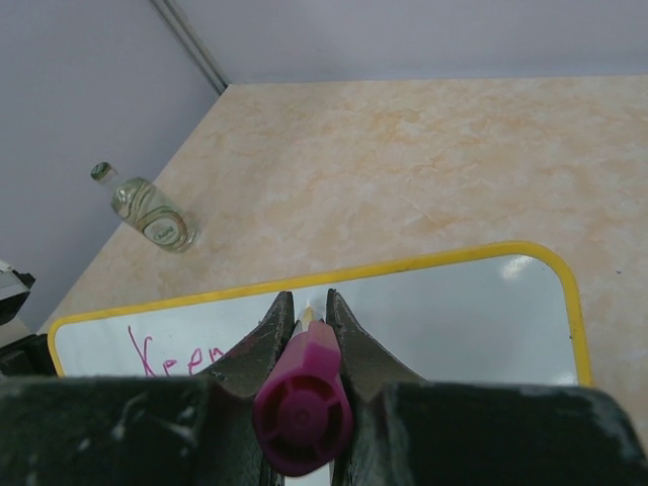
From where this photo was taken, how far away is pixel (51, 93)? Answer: 645 mm
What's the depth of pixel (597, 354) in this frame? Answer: 325 mm
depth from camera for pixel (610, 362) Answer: 319 mm
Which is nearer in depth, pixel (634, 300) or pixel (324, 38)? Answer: pixel (634, 300)
